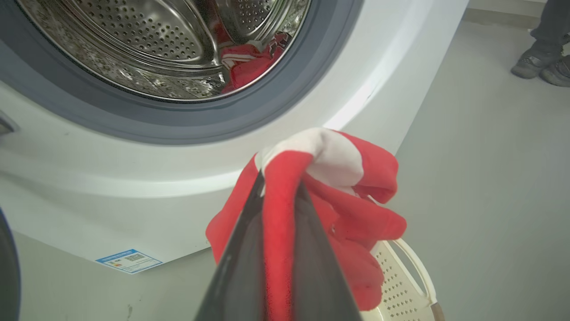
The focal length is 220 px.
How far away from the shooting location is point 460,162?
0.603 metres

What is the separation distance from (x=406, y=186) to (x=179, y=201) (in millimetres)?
539

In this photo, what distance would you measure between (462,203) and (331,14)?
561mm

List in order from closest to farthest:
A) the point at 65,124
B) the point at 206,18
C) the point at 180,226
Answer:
the point at 65,124, the point at 180,226, the point at 206,18

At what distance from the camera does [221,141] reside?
297mm

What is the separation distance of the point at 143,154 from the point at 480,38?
1520mm

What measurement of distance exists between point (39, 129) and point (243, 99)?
0.732 ft

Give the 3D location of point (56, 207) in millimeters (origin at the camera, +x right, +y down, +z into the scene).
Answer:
(-284, 66, 259)

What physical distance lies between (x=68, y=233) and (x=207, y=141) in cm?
24.9

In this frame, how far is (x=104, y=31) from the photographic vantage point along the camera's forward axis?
1.532 feet

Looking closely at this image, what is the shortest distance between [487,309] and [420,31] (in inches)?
20.13

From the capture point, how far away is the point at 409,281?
1.064 feet

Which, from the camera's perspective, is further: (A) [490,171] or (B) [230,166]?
(A) [490,171]

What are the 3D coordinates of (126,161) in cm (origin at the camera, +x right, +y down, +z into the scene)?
(-19.7, 1.0, 27.0)

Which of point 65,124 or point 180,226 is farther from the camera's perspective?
point 180,226

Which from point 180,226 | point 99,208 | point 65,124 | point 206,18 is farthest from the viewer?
point 206,18

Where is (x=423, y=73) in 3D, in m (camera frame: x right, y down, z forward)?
(0.194, -0.111, 0.299)

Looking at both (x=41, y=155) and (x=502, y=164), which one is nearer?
(x=41, y=155)

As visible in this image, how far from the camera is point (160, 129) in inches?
10.09

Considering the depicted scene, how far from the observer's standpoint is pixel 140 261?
43.2 cm

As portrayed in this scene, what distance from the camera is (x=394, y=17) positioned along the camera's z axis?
0.796 ft

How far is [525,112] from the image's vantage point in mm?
705

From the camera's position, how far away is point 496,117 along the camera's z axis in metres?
0.698
